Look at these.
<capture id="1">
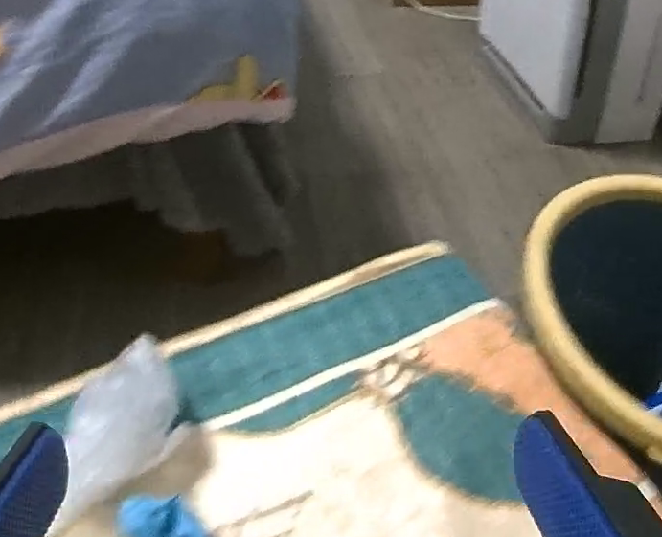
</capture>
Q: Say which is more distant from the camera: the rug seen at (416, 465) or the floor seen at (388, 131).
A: The floor
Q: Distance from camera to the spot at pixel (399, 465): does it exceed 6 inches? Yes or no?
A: Yes
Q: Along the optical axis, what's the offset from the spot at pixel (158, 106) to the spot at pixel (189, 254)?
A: 9 inches
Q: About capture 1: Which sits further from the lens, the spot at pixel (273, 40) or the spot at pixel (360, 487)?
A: The spot at pixel (273, 40)
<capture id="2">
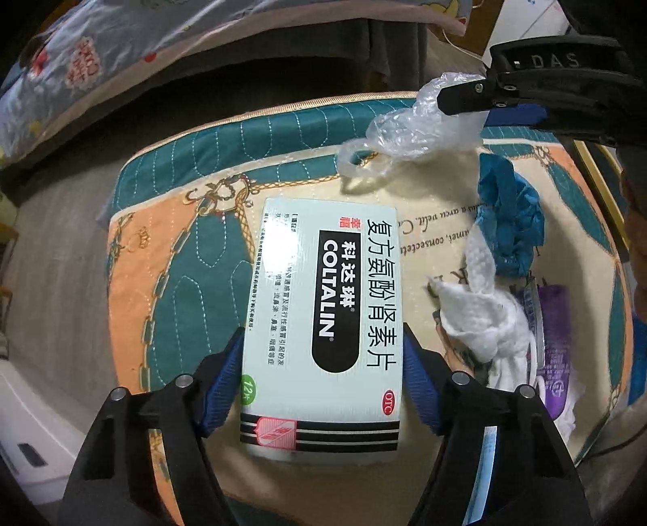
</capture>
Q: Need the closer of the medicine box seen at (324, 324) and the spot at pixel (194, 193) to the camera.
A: The medicine box seen at (324, 324)
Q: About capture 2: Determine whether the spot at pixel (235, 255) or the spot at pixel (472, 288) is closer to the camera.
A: The spot at pixel (472, 288)
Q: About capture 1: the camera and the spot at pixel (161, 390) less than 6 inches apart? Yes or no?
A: No
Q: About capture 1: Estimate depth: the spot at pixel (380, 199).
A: 33 inches
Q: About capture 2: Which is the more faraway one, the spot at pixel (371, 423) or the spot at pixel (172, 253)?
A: The spot at pixel (172, 253)
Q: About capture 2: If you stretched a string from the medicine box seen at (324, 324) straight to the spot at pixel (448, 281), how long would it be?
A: 3 inches
